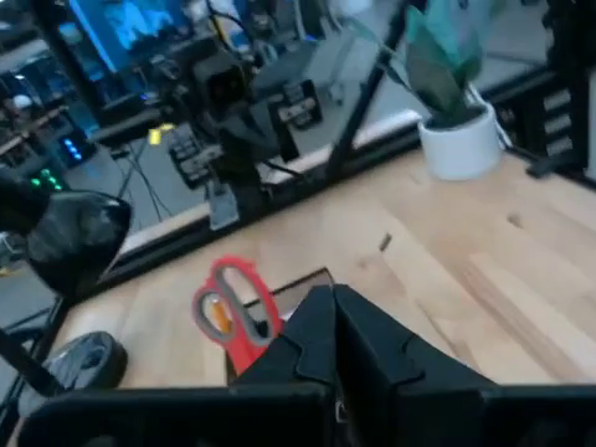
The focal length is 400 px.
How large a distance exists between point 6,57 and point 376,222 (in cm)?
527.5

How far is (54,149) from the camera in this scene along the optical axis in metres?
4.440

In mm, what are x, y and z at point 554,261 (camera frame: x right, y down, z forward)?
(239, 36, 376)

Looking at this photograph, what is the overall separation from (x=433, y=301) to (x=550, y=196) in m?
0.192

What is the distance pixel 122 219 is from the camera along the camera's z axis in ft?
1.365

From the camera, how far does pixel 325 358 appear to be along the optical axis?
0.216 feet

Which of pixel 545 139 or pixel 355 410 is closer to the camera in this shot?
pixel 355 410

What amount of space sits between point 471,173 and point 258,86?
0.299 meters

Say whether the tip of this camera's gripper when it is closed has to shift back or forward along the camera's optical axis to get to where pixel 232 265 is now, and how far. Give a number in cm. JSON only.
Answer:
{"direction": "forward", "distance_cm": 15.8}

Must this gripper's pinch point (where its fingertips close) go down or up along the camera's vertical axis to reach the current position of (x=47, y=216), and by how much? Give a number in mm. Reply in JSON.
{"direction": "up", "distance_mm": 27}

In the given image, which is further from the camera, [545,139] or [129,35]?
[129,35]

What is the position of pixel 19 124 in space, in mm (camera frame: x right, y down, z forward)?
(-2965, -1049, 4196)

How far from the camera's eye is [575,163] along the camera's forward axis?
0.478 meters

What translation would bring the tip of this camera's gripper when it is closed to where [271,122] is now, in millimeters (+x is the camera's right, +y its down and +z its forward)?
(-37, -130, 327)

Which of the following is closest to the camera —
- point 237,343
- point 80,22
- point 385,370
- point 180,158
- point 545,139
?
point 385,370

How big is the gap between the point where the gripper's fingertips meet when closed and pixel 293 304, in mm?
319

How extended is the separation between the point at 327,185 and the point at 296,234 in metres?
0.121

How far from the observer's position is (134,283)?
64.5cm

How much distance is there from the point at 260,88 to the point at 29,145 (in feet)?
15.730

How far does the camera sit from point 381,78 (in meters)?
0.591

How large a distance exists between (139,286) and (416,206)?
43.7 centimetres

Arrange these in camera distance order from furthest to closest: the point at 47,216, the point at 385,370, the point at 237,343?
the point at 47,216 > the point at 237,343 > the point at 385,370

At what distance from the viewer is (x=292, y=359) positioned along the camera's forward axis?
65mm

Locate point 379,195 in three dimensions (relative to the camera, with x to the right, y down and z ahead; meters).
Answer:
(0.118, -0.040, 0.590)

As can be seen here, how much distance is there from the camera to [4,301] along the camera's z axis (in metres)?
2.923

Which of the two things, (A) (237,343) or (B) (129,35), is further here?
(B) (129,35)

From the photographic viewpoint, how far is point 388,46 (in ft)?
1.860
